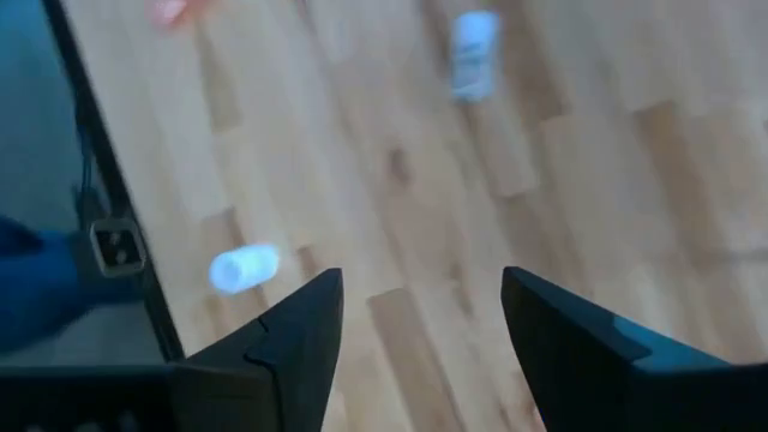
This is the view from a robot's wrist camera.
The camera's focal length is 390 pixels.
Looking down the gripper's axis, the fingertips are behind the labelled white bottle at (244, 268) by 167 mm.
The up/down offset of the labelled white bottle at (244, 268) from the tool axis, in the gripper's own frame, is 85 mm down.
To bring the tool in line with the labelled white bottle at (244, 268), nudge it left.
